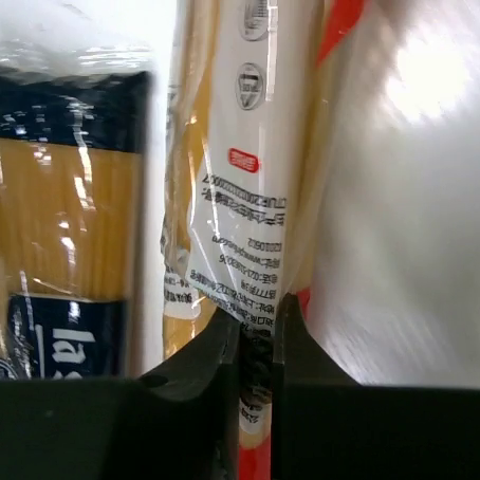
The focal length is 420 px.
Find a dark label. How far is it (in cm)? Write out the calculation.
Pixel: (65, 338)
Endpoints: (9, 335), (122, 341)
Size in pixels = sqrt((122 - 9)**2 + (341 - 335)**2) = 113 px
Actual size ~ 4.9 cm
Depth = focal length * actual size / size in pixels = 420 * 4.9 / 113 = 18.2 cm
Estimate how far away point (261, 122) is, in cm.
10.5
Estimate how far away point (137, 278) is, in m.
0.194
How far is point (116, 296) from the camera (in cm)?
18.3
